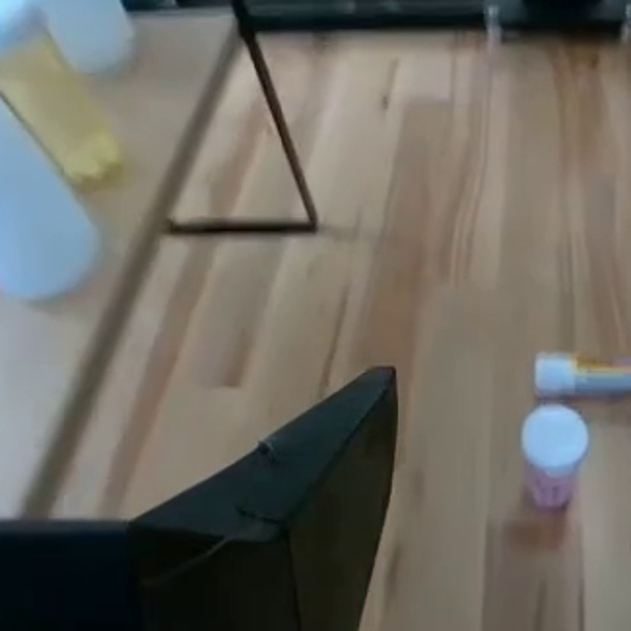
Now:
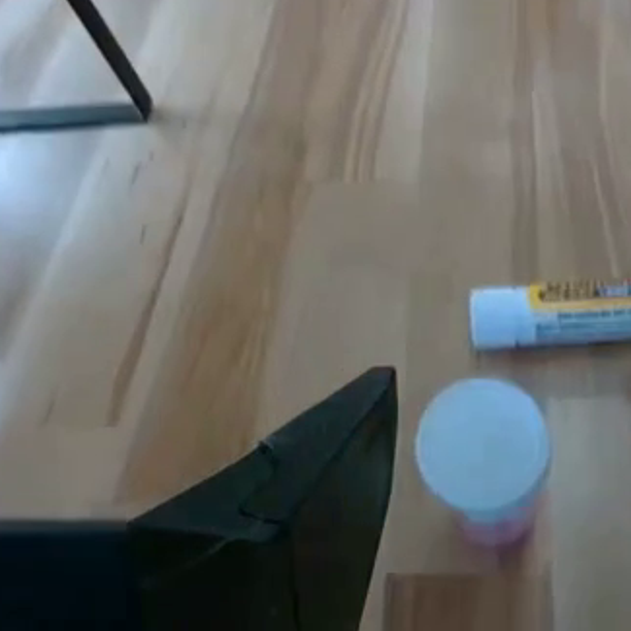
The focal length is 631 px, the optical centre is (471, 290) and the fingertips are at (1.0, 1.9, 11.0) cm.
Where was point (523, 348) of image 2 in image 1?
[567, 396]
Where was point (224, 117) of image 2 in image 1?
[367, 233]
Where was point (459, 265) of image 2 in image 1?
[525, 339]
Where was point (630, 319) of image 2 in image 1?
out of view
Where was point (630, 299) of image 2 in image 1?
out of view
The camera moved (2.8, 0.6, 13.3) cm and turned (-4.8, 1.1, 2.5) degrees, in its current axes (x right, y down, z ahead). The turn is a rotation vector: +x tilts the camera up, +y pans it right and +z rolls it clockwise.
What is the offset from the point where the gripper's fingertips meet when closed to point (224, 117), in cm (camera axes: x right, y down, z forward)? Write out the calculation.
Match in image 1: (367, 233)
Lens distortion: small
Without the rotation = (367, 233) rotated by (4.8, -1.1, -2.5) degrees = (350, 184)
Shift in x = 350 − 224 = 126 px
Pixels from centre = 350 − 471 = -121 px
Depth = (focal length × move right − pixels from centre × move ahead) / shift = (631 × 2.8 − (-121) × 13.3) / 126 = (1766.8 − (-1609.3)) / 126 = 3376.1 / 126 = 26.8 cm
Right of the camera = (x − centre x) × depth / focal length = (224 − 471) × 26.8 / 631 = -10.5 cm
Down from the camera = (y − centre y) × depth / focal length = (117 − 290) × 26.8 / 631 = -7.3 cm
From the fingertips = (right, down, depth) − fingertips = (-10.5, -7.3, 26.8) − (1.0, 1.9, 11.0) = (-11.5, -9.2, 15.8) cm
Between the fingers? no
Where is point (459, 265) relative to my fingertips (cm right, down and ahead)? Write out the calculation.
Match in image 1: (525, 339)
Lens distortion: small
Without the rotation = (525, 339) rotated by (4.8, -1.1, -2.5) degrees = (514, 284)
Shift in x = 514 − 459 = 55 px
Pixels from centre = 514 − 471 = 43 px
Depth = (focal length × move right − pixels from centre × move ahead) / shift = (631 × 2.8 − 43 × 13.3) / 55 = (1766.8 − 571.9) / 55 = 1194.9 / 55 = 21.7 cm
Right of the camera = (x − centre x) × depth / focal length = (459 − 471) × 21.7 / 631 = -0.4 cm
Down from the camera = (y − centre y) × depth / focal length = (265 − 290) × 21.7 / 631 = -0.9 cm
From the fingertips = (right, down, depth) − fingertips = (-0.4, -0.9, 21.7) − (1.0, 1.9, 11.0) = (-1.4, -2.8, 10.7) cm
Between the fingers? no
